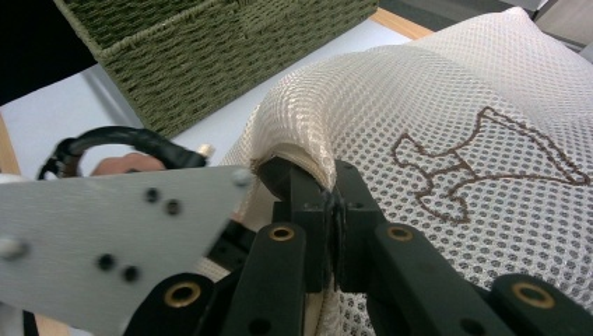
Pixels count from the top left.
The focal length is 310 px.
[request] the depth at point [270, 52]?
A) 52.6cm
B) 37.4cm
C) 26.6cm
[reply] B)
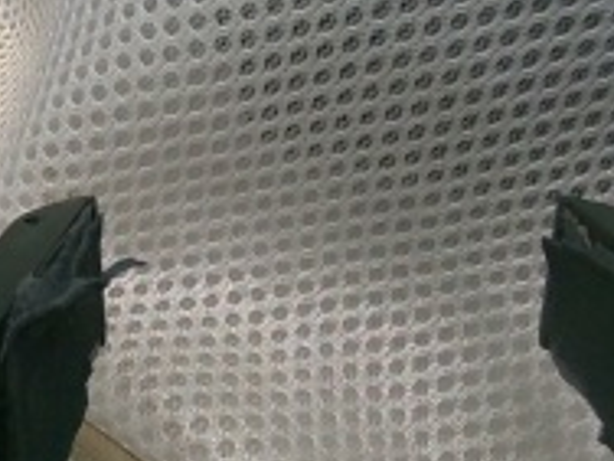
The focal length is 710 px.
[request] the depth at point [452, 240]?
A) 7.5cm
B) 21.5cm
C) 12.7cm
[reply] C)
